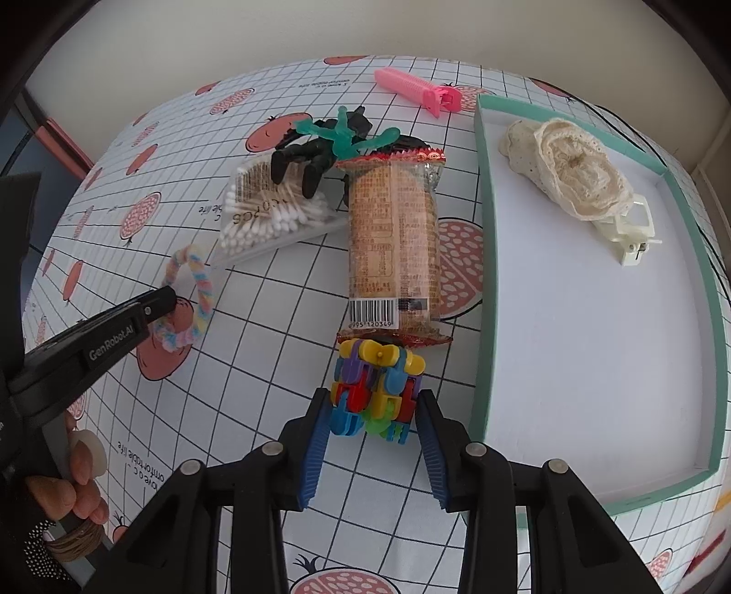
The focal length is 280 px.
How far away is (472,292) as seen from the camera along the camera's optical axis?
0.485 ft

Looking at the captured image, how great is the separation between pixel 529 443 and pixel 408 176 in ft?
0.478

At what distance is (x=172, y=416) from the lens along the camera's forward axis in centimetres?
14.8

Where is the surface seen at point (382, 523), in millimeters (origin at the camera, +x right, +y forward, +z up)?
(6, 117, -103)

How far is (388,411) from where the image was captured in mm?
107

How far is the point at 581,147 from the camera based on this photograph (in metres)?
0.122

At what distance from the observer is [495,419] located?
0.125 metres

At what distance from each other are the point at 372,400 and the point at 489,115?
24.4cm

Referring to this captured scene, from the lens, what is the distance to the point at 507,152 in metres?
0.166

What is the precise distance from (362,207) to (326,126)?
0.299 feet

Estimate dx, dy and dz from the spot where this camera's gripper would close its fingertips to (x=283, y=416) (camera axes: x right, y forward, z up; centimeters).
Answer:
(-4.8, 1.1, -1.4)

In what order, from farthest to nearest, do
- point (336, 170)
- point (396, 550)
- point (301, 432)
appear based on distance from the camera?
point (336, 170) → point (396, 550) → point (301, 432)

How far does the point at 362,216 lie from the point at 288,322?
0.074 metres

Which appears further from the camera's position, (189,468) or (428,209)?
(428,209)

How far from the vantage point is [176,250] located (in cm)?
19.1

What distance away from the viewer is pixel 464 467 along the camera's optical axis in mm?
72

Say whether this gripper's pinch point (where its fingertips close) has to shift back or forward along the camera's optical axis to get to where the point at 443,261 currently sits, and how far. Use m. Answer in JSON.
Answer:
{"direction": "forward", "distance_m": 0.026}

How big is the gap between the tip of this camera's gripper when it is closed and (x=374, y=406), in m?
0.023

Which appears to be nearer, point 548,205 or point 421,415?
point 421,415

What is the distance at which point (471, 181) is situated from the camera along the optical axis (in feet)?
0.563

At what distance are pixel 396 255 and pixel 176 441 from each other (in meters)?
0.180

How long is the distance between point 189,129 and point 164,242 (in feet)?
0.761

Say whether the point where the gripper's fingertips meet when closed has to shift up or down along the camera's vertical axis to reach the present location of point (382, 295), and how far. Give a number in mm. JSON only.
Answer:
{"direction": "up", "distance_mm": 48}

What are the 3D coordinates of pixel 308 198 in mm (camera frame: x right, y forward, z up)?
(-37, 152, 73)

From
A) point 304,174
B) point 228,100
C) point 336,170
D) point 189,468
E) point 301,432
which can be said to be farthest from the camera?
point 228,100

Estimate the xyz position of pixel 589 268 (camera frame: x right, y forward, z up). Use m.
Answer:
(0.142, 0.139, 0.035)

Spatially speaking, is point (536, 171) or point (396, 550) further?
point (536, 171)
